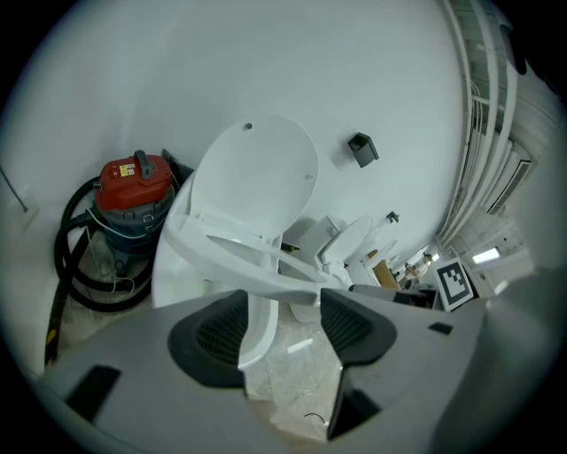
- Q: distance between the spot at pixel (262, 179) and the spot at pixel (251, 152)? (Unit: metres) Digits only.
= 0.089
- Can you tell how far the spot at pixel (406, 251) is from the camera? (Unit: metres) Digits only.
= 2.850
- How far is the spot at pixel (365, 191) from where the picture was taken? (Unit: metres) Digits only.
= 0.986
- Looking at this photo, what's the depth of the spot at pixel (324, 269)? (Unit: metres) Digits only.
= 0.823
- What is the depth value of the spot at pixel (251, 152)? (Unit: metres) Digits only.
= 0.345
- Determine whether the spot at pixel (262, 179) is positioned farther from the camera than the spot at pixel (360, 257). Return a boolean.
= False
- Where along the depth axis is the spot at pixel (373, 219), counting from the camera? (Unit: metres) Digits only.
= 1.306
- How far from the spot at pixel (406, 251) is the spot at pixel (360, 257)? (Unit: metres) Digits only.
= 2.714
